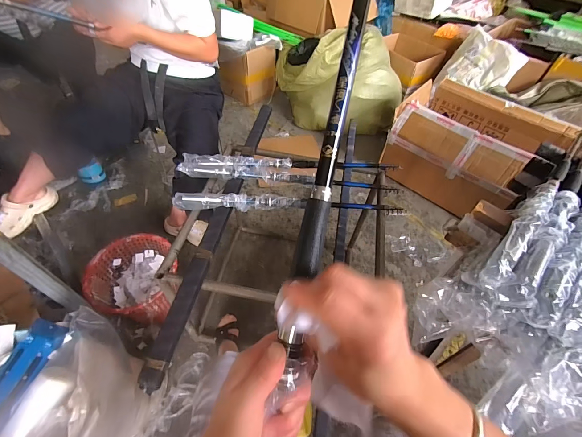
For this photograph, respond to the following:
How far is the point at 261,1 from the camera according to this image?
7.836 feet

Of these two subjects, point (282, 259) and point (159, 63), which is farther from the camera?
point (282, 259)

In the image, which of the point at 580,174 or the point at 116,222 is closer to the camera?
the point at 580,174

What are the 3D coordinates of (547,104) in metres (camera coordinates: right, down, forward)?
(1.290, -0.576, 1.481)

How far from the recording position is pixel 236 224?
52.60 inches

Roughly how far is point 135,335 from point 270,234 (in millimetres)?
652

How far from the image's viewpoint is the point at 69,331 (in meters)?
0.661

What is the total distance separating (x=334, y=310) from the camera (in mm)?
190

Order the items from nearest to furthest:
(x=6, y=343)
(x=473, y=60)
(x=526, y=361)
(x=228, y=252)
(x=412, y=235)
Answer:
1. (x=526, y=361)
2. (x=6, y=343)
3. (x=228, y=252)
4. (x=412, y=235)
5. (x=473, y=60)

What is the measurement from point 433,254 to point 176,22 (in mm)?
1349

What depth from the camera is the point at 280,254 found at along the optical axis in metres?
1.307

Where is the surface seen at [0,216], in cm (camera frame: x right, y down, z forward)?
(-102.9, -0.7, 104.1)

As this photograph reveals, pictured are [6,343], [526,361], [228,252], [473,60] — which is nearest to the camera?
[526,361]

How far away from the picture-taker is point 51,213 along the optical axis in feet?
4.331

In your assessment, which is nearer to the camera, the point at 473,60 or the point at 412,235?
the point at 412,235

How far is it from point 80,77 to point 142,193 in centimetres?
65.8

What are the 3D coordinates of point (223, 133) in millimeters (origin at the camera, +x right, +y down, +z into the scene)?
(-406, -505, 1757)

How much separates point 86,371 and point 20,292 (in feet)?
2.268

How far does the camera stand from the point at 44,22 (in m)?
1.218

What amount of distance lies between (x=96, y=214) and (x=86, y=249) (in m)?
0.184

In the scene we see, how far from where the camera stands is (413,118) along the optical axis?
1369mm

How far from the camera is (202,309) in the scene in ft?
3.657

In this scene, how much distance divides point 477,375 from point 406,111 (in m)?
1.115
